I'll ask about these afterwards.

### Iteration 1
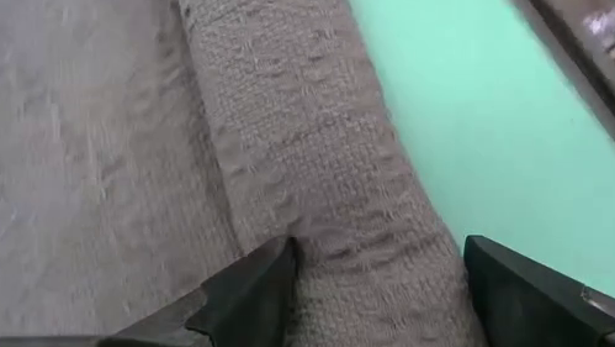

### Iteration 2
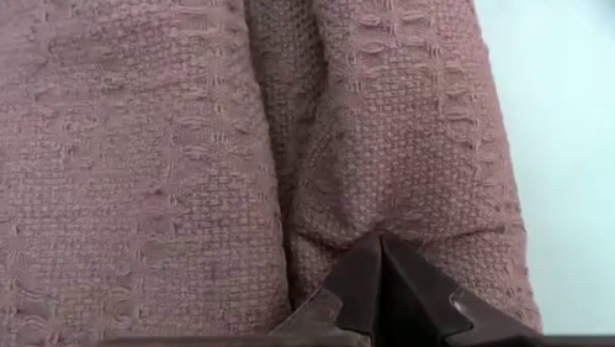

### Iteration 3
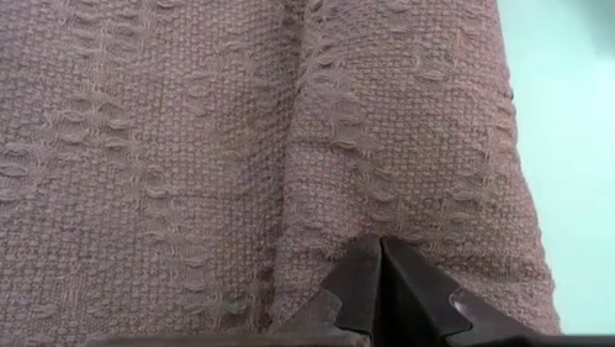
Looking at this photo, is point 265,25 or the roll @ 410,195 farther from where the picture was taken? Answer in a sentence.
Comparing point 265,25 with the roll @ 410,195, the object at greater depth is point 265,25.
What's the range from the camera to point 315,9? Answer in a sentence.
From the viewpoint of this photo, point 315,9 is 129 millimetres away.
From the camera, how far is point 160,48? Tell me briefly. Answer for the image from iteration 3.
Looking through the camera, point 160,48 is about 139 millimetres away.
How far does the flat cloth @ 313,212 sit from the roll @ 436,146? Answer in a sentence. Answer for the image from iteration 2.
The straight-line distance between the roll @ 436,146 and the flat cloth @ 313,212 is 38 millimetres.
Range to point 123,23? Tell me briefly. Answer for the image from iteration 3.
The scene depth at point 123,23 is 139 millimetres.
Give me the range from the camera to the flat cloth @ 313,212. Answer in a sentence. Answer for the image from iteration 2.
Judging by eye, the flat cloth @ 313,212 is 112 millimetres from the camera.
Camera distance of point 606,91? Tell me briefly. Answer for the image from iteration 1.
The distance between the lens and point 606,91 is 119 millimetres.
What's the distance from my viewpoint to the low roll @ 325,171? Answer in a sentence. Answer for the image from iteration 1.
The camera sees the low roll @ 325,171 at a depth of 105 millimetres.
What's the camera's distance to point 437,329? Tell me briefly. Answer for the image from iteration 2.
In camera coordinates, point 437,329 has a depth of 58 millimetres.
